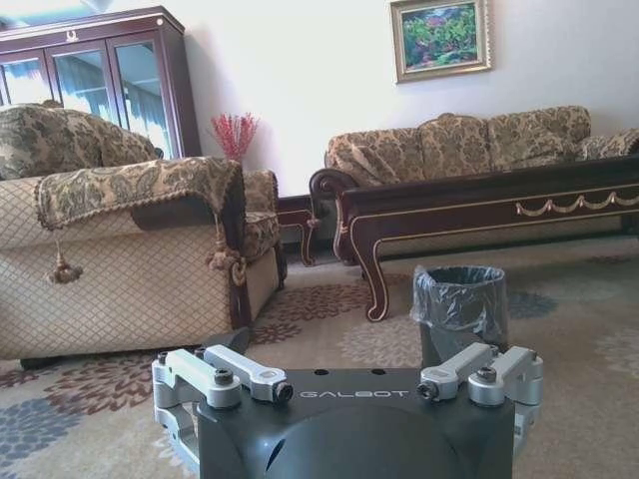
camera to the bin at [460, 305] distance pls About 0.92 meters
Let me know whether the surface at [232, 93] is farther from the camera than 2 meters. Yes
Distance of the table at [479, 216] from the lens? About 1.43 meters
Depth to the surface at [128, 309], please. About 1.34 meters
